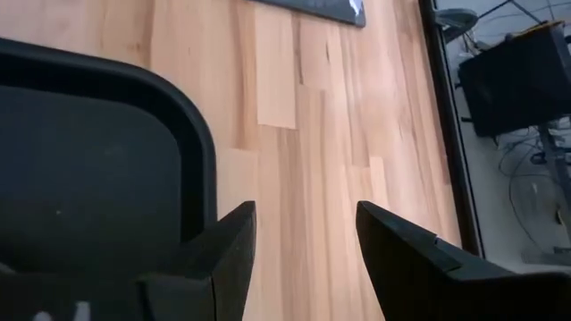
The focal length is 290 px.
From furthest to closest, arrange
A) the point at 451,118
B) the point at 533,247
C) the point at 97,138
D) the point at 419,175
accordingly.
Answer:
the point at 533,247 → the point at 451,118 → the point at 419,175 → the point at 97,138

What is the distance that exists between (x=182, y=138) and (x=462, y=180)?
14.36 inches

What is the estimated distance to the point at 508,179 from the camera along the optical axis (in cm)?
227.1

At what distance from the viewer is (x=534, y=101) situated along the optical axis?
1.846 meters

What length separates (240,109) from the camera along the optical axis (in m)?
0.259

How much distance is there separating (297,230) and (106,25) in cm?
22.6

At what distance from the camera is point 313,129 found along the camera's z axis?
11.69 inches

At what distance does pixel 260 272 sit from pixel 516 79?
2367 mm

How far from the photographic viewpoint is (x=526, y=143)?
2575 mm

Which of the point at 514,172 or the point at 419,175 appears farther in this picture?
the point at 514,172

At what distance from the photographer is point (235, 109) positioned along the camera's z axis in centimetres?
25.7

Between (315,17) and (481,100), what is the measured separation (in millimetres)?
2257

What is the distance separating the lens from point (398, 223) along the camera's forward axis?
0.273 feet

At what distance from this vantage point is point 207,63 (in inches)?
9.95

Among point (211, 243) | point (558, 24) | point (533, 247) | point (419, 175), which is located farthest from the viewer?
point (533, 247)

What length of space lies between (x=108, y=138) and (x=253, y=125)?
0.376ft

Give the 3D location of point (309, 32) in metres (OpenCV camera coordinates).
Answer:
(0.027, -0.145, 0.325)

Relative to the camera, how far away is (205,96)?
24.4cm

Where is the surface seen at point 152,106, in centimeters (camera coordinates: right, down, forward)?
(-9.8, -3.9, 21.0)

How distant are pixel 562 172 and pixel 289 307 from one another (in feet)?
8.929

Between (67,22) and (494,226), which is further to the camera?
(494,226)

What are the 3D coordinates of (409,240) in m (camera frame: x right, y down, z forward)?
(0.031, 0.020, 0.071)
